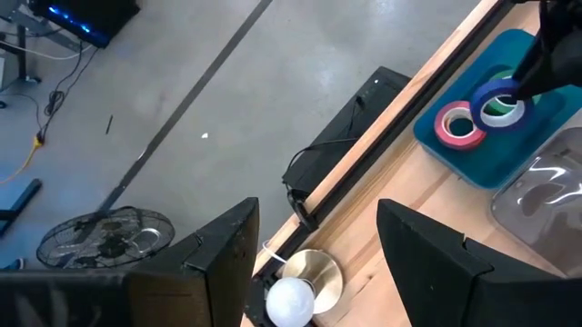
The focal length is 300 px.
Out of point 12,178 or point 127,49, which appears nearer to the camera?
point 127,49

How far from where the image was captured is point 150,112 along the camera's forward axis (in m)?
1.97

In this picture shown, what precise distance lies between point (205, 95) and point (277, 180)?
0.75 m

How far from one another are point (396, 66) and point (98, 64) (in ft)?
7.40

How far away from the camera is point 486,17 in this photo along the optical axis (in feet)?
1.43

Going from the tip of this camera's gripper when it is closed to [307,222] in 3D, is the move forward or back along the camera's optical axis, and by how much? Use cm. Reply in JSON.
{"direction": "forward", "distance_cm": 35.6}

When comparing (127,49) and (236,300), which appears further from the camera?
(127,49)

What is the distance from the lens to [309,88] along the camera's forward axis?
152.8 centimetres

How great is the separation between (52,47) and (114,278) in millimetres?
3394

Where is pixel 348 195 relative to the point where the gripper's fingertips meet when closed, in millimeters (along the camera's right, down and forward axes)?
(81, 29, 370)

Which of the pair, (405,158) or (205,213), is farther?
(205,213)

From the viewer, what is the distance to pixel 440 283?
70mm

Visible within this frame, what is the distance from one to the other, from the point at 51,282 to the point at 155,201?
1948 mm

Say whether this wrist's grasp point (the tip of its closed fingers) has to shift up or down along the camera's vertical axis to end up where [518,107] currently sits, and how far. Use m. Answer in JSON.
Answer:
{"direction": "up", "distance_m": 0.093}

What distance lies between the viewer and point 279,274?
47.6cm

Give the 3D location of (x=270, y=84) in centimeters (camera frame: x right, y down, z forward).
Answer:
(-12.4, -45.5, 162.8)

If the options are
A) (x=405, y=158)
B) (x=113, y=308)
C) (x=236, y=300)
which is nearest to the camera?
(x=113, y=308)

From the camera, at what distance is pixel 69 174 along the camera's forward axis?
2182mm

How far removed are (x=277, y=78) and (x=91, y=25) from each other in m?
1.64

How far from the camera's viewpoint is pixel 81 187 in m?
2.10

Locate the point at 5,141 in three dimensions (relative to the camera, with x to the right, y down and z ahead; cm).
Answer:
(-256.9, -22.4, 260.8)

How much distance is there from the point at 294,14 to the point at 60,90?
211.5cm

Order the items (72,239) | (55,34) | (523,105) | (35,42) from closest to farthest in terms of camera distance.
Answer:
(523,105)
(72,239)
(55,34)
(35,42)

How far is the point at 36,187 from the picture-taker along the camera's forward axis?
2.29 metres

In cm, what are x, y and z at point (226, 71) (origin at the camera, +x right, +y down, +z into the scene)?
(-39.8, -57.2, 177.0)

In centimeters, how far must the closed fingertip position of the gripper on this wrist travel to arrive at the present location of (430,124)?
35.3

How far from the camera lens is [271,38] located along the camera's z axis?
168.6cm
